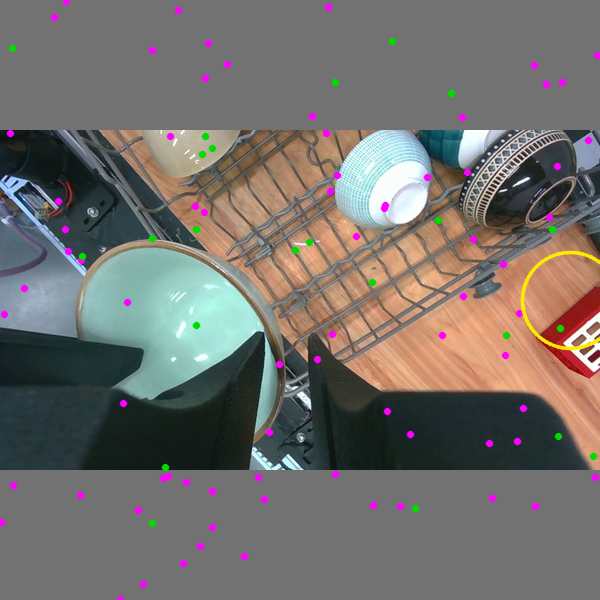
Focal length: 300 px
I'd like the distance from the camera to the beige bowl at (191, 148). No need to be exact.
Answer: 32 cm
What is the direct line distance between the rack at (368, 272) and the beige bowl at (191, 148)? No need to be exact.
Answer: 26 cm
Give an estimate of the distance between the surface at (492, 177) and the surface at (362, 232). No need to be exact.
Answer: 15 cm
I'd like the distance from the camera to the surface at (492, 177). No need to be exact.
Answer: 30 cm
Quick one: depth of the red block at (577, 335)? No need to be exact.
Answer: 37 cm
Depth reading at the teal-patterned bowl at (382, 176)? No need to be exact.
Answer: 30 cm
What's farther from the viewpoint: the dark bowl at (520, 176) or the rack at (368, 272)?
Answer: The rack
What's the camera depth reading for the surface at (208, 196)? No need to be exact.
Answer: 41 cm
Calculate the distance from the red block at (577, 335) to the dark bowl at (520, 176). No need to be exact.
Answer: 22 cm
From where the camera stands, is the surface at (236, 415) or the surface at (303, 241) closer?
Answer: The surface at (236, 415)
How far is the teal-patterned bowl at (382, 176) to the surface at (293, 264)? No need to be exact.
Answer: 16 cm
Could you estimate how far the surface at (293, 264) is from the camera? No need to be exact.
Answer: 41 cm
